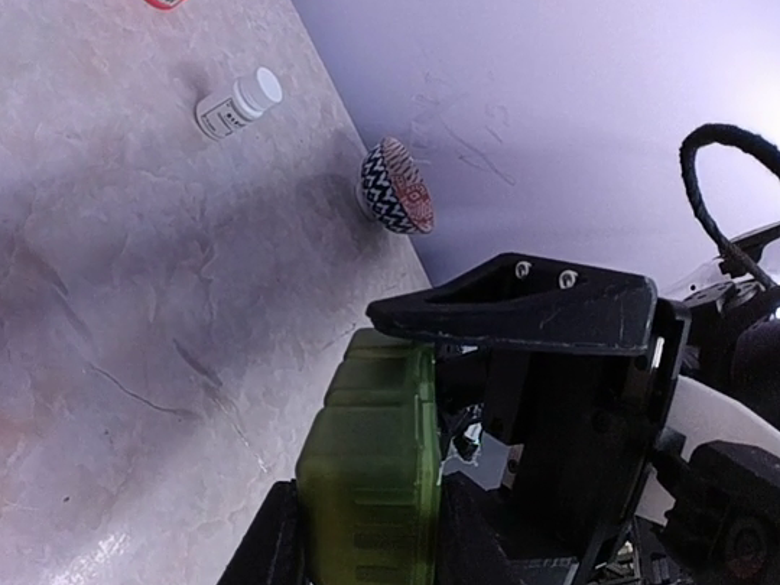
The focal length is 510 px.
**Question:** Sliding the camera sideways to centre the small white-capped bottle seen at (231, 109), which way should it move, right or left?
**Answer:** left

**Question:** If you ran np.flipud on the photo, which side would the small white-capped bottle seen at (231, 109) appear on, right or left?
**Answer:** left

**Question:** To grab the white cap seen at (260, 87), should the gripper move toward the left or right side of the image?
**Answer:** left

**Question:** Viewed in portrait after a clockwise quarter-turn, does the white cap seen at (260, 87) lie toward the bottom or top?
**Answer:** top

